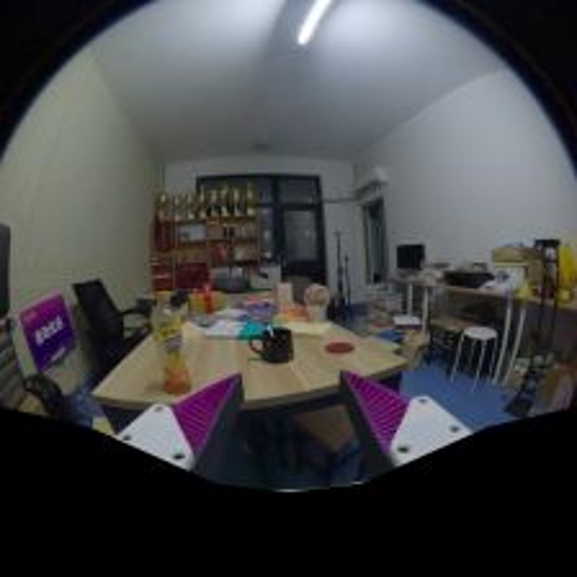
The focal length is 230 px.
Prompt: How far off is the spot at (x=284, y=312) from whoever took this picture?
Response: 1.09 m

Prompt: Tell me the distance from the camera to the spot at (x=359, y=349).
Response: 0.63 m

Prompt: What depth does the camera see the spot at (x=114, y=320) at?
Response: 1.35 m

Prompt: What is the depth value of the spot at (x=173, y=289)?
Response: 3.16 m

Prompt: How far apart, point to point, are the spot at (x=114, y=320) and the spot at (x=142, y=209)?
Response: 1.92 m

